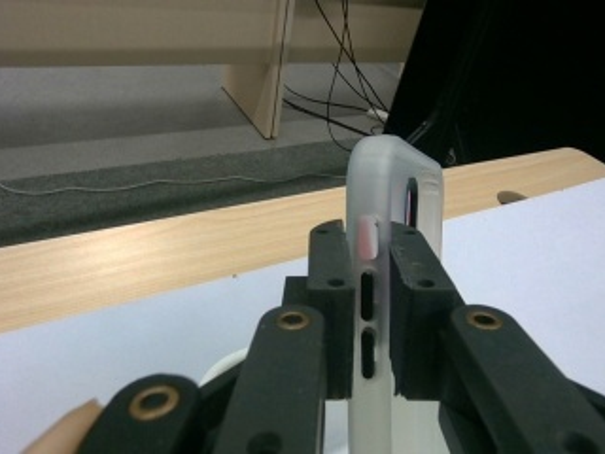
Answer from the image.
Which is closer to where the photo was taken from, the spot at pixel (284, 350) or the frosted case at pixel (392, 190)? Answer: spot at pixel (284, 350)
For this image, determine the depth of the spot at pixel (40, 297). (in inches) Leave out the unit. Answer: 11.2
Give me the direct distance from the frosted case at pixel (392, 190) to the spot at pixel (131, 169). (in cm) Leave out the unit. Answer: 153.1
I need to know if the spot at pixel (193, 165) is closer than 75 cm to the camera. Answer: No.
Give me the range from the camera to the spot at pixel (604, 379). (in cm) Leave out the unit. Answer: 26.9
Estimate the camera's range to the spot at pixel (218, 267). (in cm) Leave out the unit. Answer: 32.5
